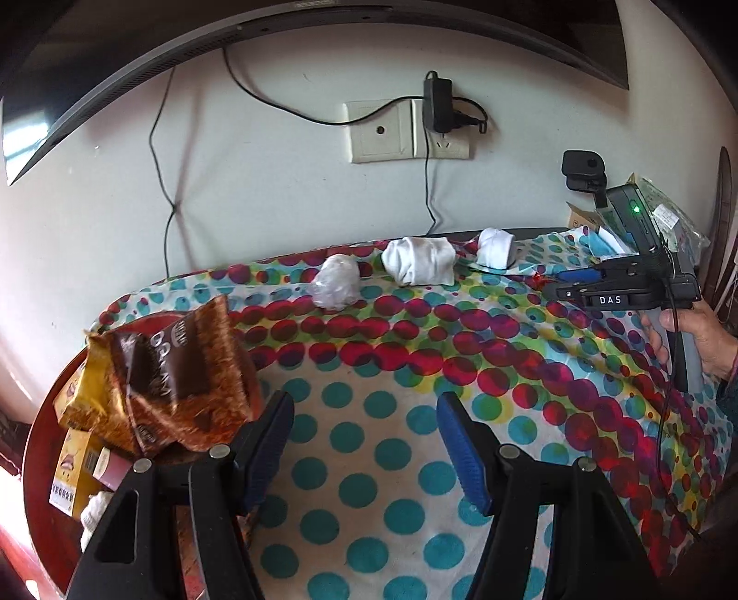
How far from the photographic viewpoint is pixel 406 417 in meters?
0.193

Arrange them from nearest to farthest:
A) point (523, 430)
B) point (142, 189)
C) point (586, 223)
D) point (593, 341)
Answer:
point (523, 430), point (593, 341), point (142, 189), point (586, 223)

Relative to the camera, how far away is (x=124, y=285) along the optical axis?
14.21 inches

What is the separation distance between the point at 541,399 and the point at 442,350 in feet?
0.317

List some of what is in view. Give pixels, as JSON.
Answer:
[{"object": "round red tray", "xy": [39, 443]}]

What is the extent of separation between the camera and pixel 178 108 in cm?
22.7

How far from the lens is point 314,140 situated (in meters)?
0.302

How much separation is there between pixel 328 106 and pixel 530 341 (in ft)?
1.141

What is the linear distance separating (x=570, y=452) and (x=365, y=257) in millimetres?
296

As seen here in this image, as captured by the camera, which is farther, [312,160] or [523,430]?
[312,160]

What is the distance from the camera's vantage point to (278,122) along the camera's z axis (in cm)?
27.7

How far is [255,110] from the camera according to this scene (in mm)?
261

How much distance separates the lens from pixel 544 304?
268mm

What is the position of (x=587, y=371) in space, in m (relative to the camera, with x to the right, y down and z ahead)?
(0.199, 0.048, 0.190)

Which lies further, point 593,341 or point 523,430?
point 593,341

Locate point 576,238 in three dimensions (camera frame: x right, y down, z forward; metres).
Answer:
(0.368, -0.136, 0.374)

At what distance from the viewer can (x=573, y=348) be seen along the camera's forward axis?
0.218 meters

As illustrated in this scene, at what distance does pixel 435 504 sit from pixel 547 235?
436mm
